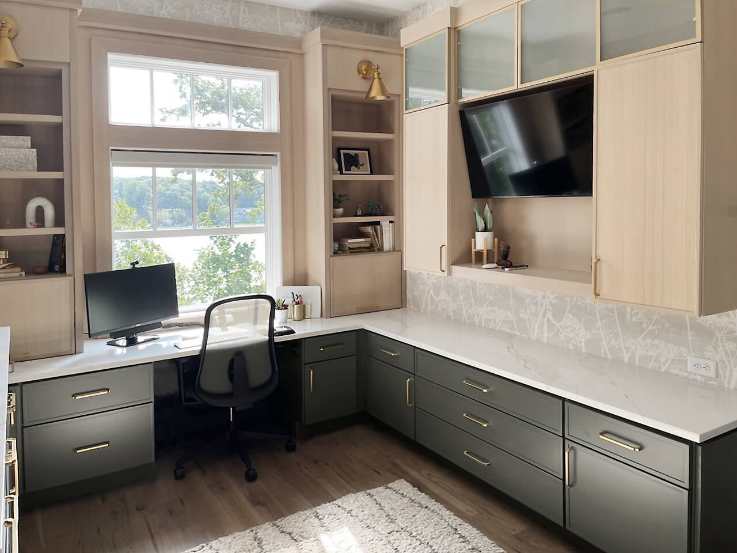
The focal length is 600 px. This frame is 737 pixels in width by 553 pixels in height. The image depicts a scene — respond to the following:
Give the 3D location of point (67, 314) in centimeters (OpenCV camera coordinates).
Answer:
(-153, 19, 306)

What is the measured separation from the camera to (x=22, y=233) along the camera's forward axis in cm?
295

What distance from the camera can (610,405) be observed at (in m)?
2.25

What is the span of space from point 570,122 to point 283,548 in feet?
7.26

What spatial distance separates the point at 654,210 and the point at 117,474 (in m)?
2.75

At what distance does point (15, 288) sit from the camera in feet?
9.64

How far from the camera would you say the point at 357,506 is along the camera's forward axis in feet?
9.48

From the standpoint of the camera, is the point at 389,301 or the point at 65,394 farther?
the point at 389,301

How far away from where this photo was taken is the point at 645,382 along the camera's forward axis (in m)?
2.50

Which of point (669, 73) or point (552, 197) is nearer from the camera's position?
point (669, 73)

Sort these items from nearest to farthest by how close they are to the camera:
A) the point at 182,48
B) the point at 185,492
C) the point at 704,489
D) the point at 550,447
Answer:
the point at 704,489 < the point at 550,447 < the point at 185,492 < the point at 182,48

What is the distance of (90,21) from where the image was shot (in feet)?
10.8

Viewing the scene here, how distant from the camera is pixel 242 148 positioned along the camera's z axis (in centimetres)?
384

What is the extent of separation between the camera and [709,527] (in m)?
2.06

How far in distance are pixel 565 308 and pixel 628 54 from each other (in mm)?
1291

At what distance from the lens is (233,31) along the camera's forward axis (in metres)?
3.73

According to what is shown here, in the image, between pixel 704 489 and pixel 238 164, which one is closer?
pixel 704 489

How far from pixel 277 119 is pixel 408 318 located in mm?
1562

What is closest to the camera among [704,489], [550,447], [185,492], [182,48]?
[704,489]

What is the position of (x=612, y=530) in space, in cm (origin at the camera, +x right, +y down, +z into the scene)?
(93, 96, 229)

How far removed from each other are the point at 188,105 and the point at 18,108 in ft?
3.08

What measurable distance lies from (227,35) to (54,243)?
1624 millimetres

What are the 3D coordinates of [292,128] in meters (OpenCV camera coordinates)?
(-0.51, -0.99, 4.03)
